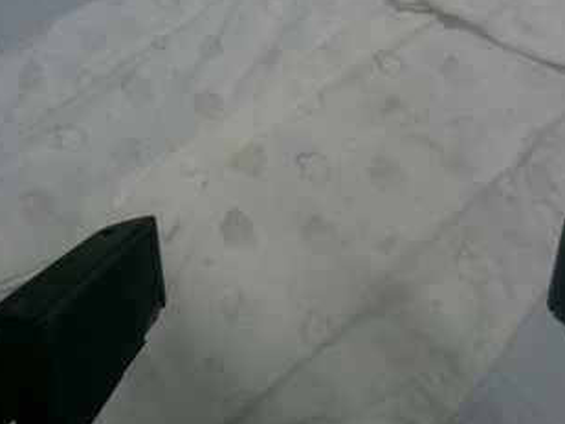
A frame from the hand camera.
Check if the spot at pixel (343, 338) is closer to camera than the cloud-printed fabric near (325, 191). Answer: Yes
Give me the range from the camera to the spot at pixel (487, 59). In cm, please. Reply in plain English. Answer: Relative to the camera, the spot at pixel (487, 59) sits at a depth of 19.3 cm.
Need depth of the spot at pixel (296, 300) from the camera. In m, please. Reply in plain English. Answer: Along the camera's viewing axis, the spot at pixel (296, 300) is 0.164 m out.
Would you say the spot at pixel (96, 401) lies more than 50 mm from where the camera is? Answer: Yes
